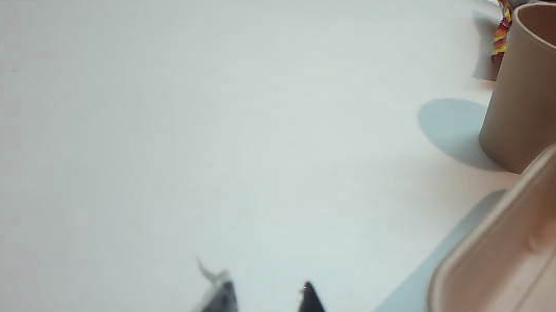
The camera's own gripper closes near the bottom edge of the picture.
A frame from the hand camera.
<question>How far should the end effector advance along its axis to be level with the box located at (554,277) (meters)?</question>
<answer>0.11 m or so.</answer>
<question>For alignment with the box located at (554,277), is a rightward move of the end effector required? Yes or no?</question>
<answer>Yes</answer>
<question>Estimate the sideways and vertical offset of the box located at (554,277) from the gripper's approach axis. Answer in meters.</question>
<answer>It's 0.14 m to the right and 0.12 m down.</answer>
